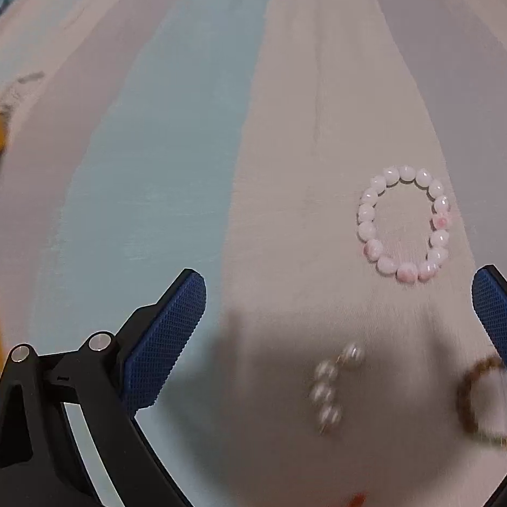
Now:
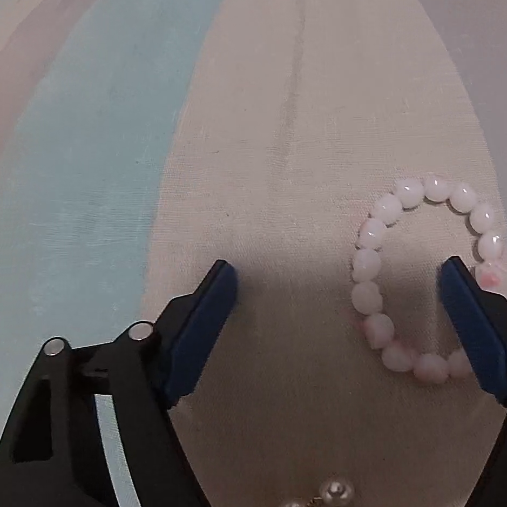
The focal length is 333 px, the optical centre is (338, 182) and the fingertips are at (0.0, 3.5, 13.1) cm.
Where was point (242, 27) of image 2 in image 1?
[278, 69]
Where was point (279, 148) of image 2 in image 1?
[311, 152]
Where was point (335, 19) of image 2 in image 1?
[343, 65]
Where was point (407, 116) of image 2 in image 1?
[389, 131]
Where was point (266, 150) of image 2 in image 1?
[303, 153]
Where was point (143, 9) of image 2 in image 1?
[196, 50]
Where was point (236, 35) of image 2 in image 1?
[275, 75]
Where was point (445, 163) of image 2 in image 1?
[412, 157]
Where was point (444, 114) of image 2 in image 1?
[413, 130]
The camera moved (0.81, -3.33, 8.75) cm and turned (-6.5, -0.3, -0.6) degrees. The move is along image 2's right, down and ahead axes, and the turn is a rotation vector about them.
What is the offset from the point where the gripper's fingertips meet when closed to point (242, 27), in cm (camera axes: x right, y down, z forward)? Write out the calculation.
In image 1: (278, 69)
Lens distortion: too large to triangulate
Depth ≈ 18.7 cm
Right of the camera ≈ -6.1 cm
Down from the camera ≈ -9.8 cm
From the fingertips = (right, down, depth) - fingertips = (-6.1, -9.8, 18.7) - (0.0, 3.5, 13.1) = (-6.1, -13.3, 5.6) cm
Between the fingers? no
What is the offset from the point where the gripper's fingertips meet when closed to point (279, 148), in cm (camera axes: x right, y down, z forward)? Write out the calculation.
In image 1: (311, 152)
Lens distortion: small
Without the rotation = (311, 152) rotated by (6.5, 0.3, 0.6) degrees = (313, 113)
Shift in y = 113 - 148 = -35 px
Pixels from centre = 113 - 182 = -69 px
Depth = (focal length * move down - pixels from centre * move ahead) / shift = (333 * (-3.33) - (-69) * 8.75) / (-35) = (-1108.89 - (-603.75)) / (-35) = -505.14 / (-35) = 14.4 cm
Right of the camera = (x - centre x) * depth / focal length = (279 - 338) * 14.4 / 333 = -2.6 cm
Down from the camera = (y - centre y) * depth / focal length = (148 - 182) * 14.4 / 333 = -1.5 cm
From the fingertips = (right, down, depth) - fingertips = (-2.6, -1.5, 14.4) - (0.0, 3.5, 13.1) = (-2.6, -5.0, 1.3) cm
Between the fingers? no
